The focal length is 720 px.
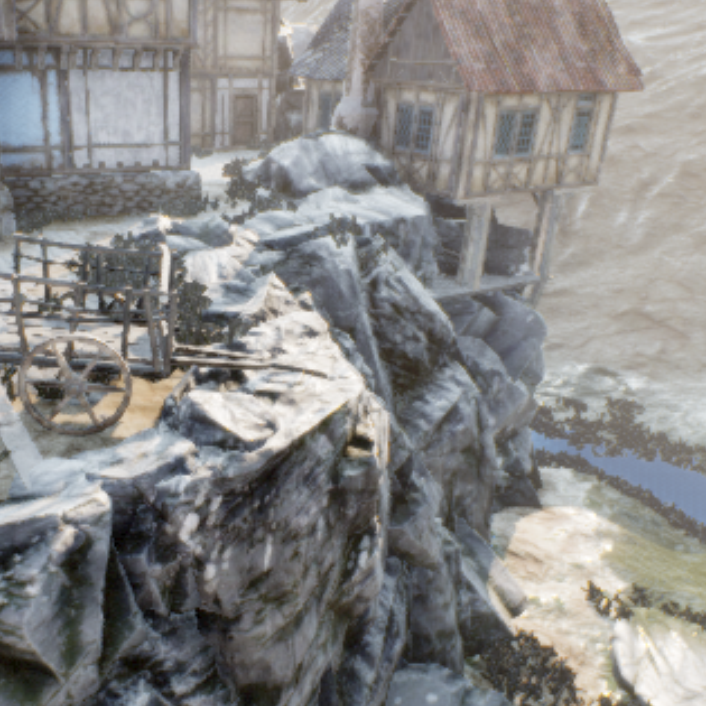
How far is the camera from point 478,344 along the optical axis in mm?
24509

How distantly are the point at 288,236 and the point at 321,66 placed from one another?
534 inches

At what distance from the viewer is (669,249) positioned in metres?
42.4

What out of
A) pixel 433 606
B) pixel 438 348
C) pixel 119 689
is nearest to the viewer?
pixel 119 689

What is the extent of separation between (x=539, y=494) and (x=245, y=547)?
61.3 feet

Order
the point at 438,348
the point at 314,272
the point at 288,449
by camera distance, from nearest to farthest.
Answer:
1. the point at 288,449
2. the point at 314,272
3. the point at 438,348

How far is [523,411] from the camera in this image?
72.5 feet

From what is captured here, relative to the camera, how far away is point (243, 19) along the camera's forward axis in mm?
28061

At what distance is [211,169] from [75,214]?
8.95 metres

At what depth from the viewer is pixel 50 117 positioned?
1595 centimetres

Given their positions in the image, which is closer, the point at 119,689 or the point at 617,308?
the point at 119,689

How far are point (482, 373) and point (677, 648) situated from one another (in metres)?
7.41

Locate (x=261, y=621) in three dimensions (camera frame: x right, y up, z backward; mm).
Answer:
(-992, -2764, -7351)

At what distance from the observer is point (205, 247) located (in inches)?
559

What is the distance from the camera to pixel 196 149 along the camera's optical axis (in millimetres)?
27716

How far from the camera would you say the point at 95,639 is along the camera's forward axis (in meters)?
5.99

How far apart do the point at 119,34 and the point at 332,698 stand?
1422cm

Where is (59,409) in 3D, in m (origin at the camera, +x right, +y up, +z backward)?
(-3.18, -0.60, -7.31)

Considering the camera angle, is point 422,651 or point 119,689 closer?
point 119,689

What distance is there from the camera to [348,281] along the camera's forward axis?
48.0ft

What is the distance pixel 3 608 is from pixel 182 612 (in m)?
2.00

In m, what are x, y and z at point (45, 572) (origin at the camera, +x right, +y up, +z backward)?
(-2.58, -1.84, -5.66)

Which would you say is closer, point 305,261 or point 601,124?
point 305,261
